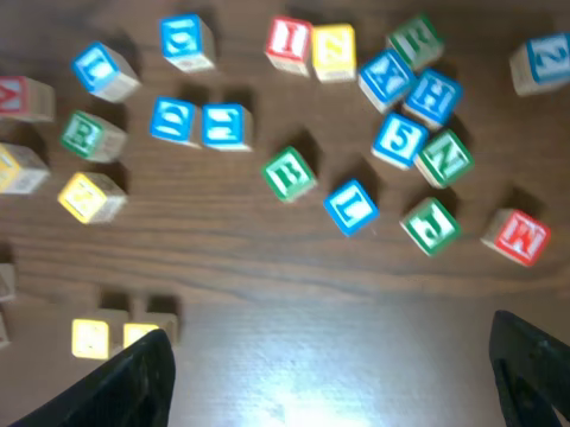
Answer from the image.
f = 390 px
Name the smaller of the two real objects: the wooden block @ (92,196) or the blue block @ (350,206). Answer: The blue block.
Imagine someone sliding the blue block @ (350,206) over to the yellow block @ (89,330). Right or left, in the image? Answer: Left.
how far and which way, in camera directions (left/right, up/down, forward/back), is the yellow block @ (89,330) from the wooden block @ (92,196)? Report lengths in m. A rough figure will do. Answer: 0.00 metres left / 0.11 metres down / 0.00 metres forward.
The direction from the yellow block @ (89,330) to the blue block @ (350,206) in the image: down or up? Answer: Up.
